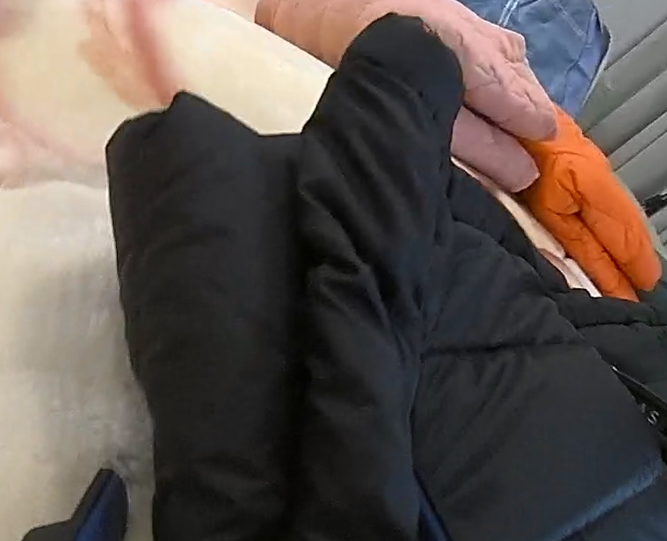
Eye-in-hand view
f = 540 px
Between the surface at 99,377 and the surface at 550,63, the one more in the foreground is the surface at 99,377.
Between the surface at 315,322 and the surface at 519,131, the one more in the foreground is the surface at 315,322.
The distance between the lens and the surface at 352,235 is 4.2 in.
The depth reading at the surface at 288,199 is 4.3 in.
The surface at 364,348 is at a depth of 3.7 in.
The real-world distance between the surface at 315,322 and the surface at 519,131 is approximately 16.4 in.
